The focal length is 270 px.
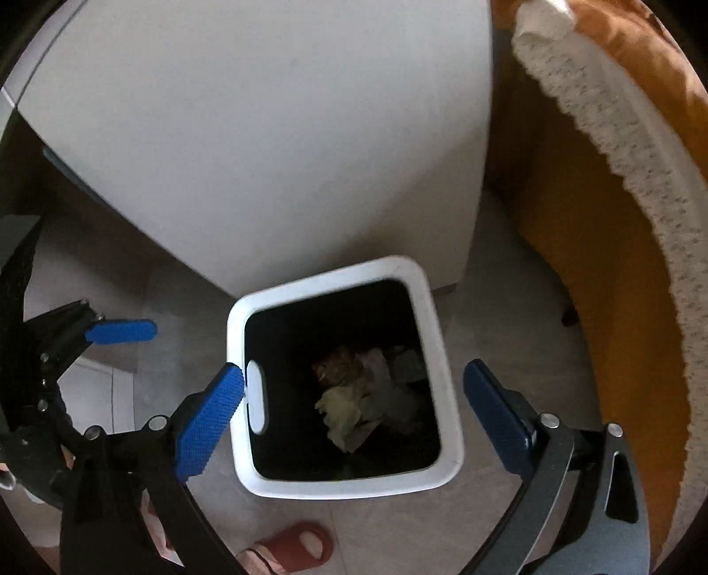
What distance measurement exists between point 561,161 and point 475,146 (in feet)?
0.49

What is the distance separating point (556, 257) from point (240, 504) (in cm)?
77.7

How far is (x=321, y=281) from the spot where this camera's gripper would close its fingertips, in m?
0.15

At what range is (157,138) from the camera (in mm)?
134

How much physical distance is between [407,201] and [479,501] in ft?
1.67

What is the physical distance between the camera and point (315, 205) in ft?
0.78

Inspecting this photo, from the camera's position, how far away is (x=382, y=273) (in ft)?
0.84

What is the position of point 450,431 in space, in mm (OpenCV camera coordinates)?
(74, 107, 178)

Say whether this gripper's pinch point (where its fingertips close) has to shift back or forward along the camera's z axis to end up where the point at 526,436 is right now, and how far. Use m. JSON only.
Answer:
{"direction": "back", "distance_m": 0.071}

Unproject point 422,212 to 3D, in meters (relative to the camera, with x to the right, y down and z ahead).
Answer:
(0.073, -0.082, 0.271)

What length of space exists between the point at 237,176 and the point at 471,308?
45.7 cm

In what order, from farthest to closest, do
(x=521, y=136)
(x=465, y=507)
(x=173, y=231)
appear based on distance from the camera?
1. (x=465, y=507)
2. (x=521, y=136)
3. (x=173, y=231)

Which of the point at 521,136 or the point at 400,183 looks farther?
the point at 521,136

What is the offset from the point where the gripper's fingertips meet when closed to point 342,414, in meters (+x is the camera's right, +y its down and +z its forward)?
(-0.016, 0.154, 0.262)

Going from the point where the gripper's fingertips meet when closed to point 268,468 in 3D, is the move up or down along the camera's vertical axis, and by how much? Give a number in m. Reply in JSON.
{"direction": "down", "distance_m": 0.135}

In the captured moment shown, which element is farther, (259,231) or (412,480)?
(259,231)

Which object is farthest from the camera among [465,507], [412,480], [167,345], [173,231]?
[167,345]

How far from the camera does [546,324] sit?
17.10 inches

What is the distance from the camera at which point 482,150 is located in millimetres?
200

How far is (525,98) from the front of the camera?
0.23 metres

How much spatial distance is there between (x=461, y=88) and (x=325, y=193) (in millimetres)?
145

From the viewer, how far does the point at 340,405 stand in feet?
1.30

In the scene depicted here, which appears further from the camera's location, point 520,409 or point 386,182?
point 386,182

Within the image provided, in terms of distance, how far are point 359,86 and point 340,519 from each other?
2.036ft

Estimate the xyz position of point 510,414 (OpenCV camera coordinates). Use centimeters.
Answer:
(5.0, 3.9, 6.8)

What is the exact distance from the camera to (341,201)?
0.24 meters

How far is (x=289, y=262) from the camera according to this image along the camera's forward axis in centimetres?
30.7
